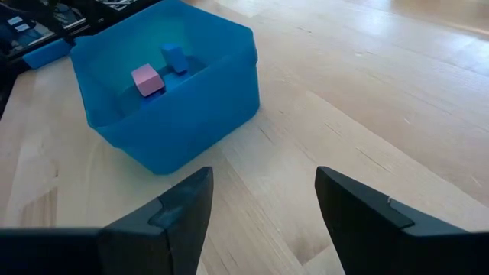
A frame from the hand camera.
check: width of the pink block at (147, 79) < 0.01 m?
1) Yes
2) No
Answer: 2) No
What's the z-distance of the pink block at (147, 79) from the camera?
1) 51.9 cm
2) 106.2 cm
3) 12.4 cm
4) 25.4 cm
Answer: 4) 25.4 cm
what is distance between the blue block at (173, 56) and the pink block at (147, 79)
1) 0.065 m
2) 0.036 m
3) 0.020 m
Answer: 2) 0.036 m
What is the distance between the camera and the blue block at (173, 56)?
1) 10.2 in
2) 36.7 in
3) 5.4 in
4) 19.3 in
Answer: 1) 10.2 in
